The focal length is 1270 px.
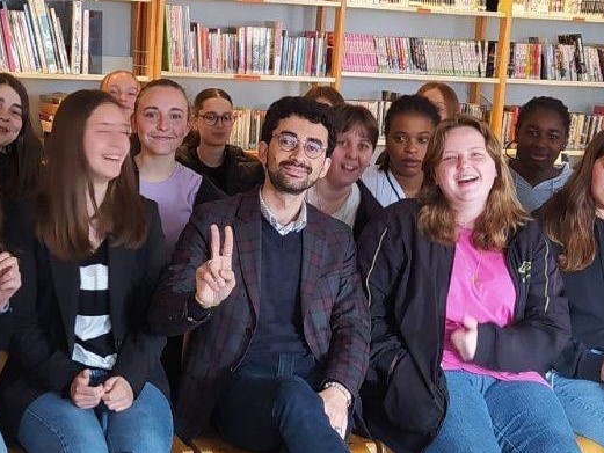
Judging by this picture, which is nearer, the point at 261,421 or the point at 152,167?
the point at 261,421

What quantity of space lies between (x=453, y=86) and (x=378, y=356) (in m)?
4.26

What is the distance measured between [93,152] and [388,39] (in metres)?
3.97

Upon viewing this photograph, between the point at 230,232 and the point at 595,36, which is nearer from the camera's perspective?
the point at 230,232

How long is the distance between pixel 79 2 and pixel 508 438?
3.46 meters

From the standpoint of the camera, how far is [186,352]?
3.19 meters

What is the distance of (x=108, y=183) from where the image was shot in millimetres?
3135

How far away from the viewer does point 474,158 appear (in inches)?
131

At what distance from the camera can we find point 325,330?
126 inches

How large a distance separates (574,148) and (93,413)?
5066mm

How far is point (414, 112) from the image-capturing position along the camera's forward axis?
13.6 feet

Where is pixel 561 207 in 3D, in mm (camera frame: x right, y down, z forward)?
(717, -51, 3594)

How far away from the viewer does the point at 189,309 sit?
2.92 m

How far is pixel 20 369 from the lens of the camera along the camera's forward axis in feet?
9.86

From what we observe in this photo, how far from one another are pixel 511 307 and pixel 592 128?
438 cm

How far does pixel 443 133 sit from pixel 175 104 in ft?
3.08

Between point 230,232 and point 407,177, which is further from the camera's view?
point 407,177

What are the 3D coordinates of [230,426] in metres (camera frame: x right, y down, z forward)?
(-0.17, 0.48, 3.02)

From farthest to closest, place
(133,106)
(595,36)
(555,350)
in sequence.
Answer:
(595,36)
(133,106)
(555,350)

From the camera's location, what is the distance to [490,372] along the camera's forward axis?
11.0ft

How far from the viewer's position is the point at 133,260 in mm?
3107

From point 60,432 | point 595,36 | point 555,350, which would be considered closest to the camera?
point 60,432

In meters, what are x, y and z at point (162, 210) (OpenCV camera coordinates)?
(-0.42, -0.05, 3.82)
